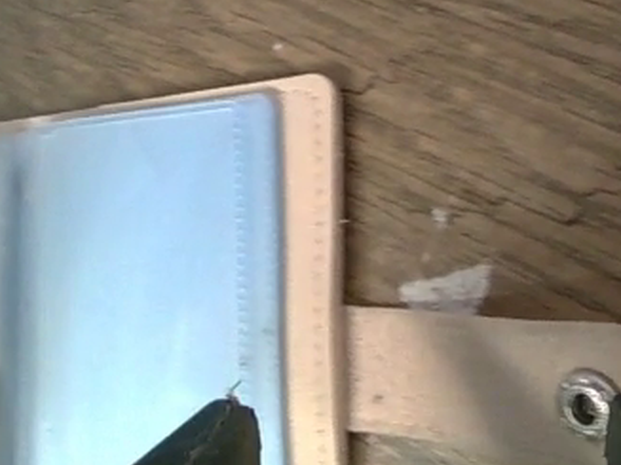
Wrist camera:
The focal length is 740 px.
Were the beige card holder at (513,391) exchanged with an item placed at the very middle of the picture, in which direction, left or right, would the beige card holder at (513,391) be carried?
Answer: left
To tow the small white scuff at (458,293) toward the nearer side edge of the picture, do you pull it right?
Answer: yes
